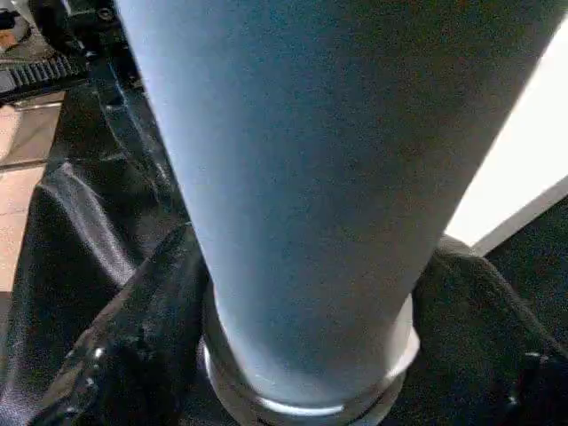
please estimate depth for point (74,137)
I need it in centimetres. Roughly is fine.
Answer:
The depth is 23 centimetres.
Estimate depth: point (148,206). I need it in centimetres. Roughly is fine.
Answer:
About 19 centimetres from the camera.
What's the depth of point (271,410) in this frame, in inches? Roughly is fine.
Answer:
Roughly 4 inches from the viewpoint.
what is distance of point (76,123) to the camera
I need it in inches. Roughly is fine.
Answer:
Maybe 9 inches.
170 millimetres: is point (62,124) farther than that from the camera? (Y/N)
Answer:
Y.
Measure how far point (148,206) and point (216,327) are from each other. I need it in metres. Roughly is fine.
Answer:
Somewhere around 0.12 metres.
